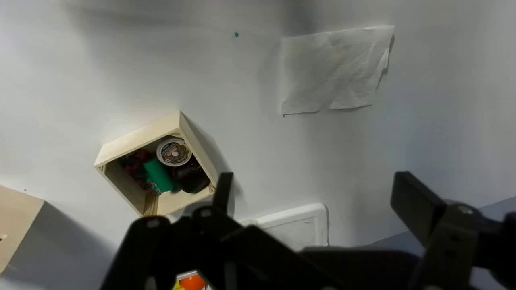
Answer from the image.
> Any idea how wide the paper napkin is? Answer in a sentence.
The paper napkin has a width of 5.3 inches.
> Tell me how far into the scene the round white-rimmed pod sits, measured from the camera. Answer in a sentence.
The round white-rimmed pod has a depth from the camera of 17.3 inches.
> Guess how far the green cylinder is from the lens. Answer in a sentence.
The camera's distance to the green cylinder comes out to 18.4 inches.
